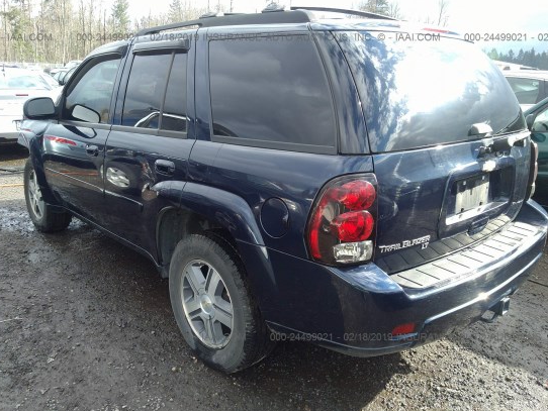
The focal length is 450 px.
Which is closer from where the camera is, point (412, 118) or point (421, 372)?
point (412, 118)

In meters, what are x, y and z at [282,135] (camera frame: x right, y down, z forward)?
(0.04, -0.33, 2.13)

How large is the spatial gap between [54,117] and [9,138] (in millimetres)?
5007

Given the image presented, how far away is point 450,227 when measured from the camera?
7.30 ft

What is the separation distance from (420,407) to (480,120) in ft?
5.05

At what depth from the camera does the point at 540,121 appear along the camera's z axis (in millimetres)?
4704

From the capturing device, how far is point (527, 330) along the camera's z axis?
309cm

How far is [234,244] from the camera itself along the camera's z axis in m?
2.39

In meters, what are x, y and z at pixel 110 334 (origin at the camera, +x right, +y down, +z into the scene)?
(-1.08, 0.86, 2.93)

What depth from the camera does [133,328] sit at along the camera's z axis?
118 inches

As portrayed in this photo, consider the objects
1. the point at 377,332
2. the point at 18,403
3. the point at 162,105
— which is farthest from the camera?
the point at 162,105

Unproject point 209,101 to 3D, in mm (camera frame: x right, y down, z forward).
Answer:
(-357, -578, 2502)

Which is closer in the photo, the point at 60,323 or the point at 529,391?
the point at 529,391

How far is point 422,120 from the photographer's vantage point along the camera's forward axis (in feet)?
6.95

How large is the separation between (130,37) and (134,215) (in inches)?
54.5

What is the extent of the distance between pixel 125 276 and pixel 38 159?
155 cm

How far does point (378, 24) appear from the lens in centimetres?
231

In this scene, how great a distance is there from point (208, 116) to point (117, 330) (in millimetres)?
1580

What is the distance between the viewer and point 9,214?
536 cm

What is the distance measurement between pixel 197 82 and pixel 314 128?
0.91 metres

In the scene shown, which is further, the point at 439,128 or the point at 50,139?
the point at 50,139

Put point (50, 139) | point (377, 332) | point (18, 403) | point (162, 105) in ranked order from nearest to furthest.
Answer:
1. point (377, 332)
2. point (18, 403)
3. point (162, 105)
4. point (50, 139)

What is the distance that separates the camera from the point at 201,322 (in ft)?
8.82
